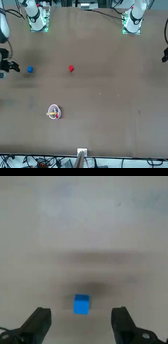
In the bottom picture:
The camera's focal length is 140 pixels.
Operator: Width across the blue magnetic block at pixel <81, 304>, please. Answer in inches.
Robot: roughly 1.5 inches
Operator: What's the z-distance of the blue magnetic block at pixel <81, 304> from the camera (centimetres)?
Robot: roughly 33.3 centimetres
